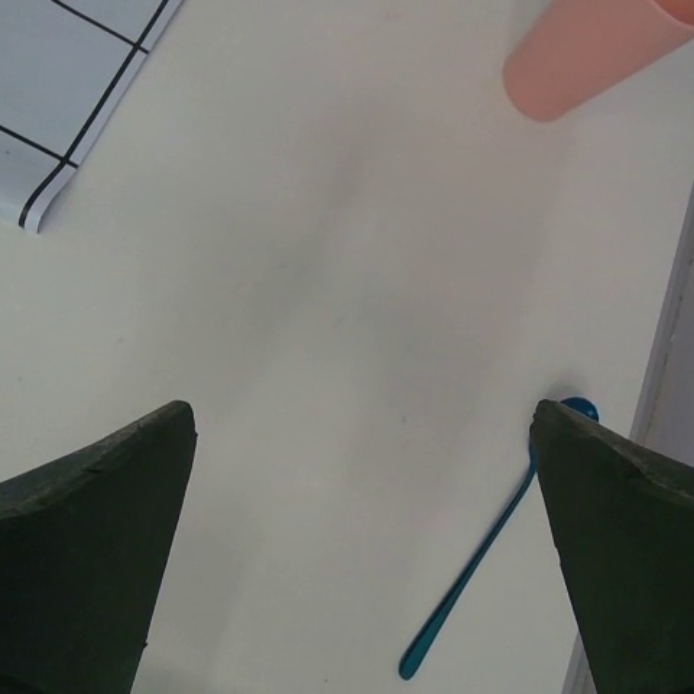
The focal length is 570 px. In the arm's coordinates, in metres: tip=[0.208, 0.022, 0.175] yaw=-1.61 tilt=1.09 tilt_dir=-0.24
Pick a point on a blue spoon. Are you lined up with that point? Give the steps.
Blue spoon: pixel (414, 657)
Spot straight below the gripper: (247, 425)
Gap right in the image ~ 0.101 m
Gap up in the image ~ -0.133 m
Image right, in the arm's axes = (cos(yaw), sin(yaw)) = (cos(-1.61), sin(-1.61)) = (-0.039, -0.999)
Image up, in the arm's axes = (-sin(yaw), cos(yaw)) = (0.999, -0.039)
Move = gap right * image right + gap up * image up = 0.101 * (-0.039, -0.999) + (-0.133) * (0.999, -0.039) = (-0.137, -0.096) m
New position = tip + move = (0.208, 0.022) + (-0.137, -0.096) = (0.071, -0.074) m
Length of the move = sqrt((-0.137)**2 + (-0.096)**2) = 0.167 m
Lined up (within 0.02 m)? 0.167 >= 0.02, so no
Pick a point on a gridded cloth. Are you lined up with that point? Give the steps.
Gridded cloth: pixel (15, 83)
Spot straight below the gripper: (247, 425)
Gap right in the image ~ -0.127 m
Gap up in the image ~ 0.174 m
Image right, in the arm's axes = (cos(yaw), sin(yaw)) = (cos(-1.61), sin(-1.61)) = (-0.039, -0.999)
Image up, in the arm's axes = (-sin(yaw), cos(yaw)) = (0.999, -0.039)
Move = gap right * image right + gap up * image up = -0.127 * (-0.039, -0.999) + 0.174 * (0.999, -0.039) = (0.179, 0.120) m
New position = tip + move = (0.208, 0.022) + (0.179, 0.120) = (0.387, 0.142) m
Length of the move = sqrt(0.179**2 + 0.120**2) = 0.216 m
Lined up (within 0.02 m)? 0.216 >= 0.02, so no
